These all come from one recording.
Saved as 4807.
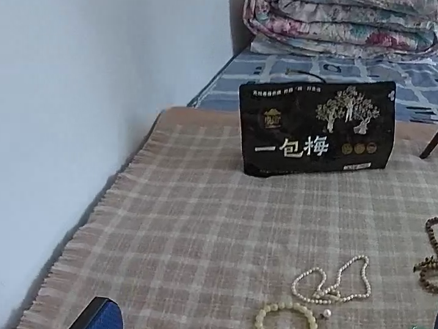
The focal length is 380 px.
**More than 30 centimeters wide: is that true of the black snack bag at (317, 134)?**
nope

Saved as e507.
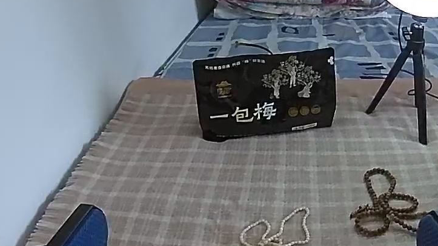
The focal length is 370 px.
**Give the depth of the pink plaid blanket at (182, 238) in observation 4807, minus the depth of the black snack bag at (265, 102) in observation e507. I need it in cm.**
-17.8

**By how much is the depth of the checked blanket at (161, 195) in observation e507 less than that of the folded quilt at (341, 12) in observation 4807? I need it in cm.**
68.6

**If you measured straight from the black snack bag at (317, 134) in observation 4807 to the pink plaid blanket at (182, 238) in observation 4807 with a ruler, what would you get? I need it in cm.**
25.2

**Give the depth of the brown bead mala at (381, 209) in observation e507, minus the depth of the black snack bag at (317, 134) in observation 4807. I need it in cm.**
-10.2

